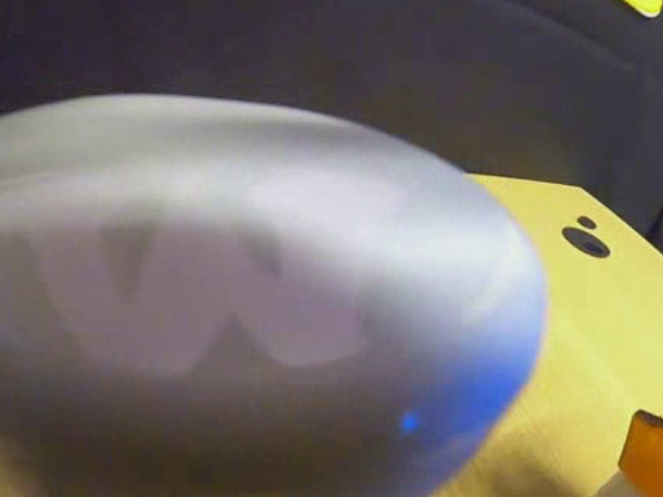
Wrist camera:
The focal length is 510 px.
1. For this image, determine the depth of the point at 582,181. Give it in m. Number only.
0.587
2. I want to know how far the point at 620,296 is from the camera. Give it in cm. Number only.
40.2
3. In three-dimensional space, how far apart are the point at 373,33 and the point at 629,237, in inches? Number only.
15.3
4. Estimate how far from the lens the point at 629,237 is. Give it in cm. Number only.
52.3
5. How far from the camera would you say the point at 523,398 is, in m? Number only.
0.269
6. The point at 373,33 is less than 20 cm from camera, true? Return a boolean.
false
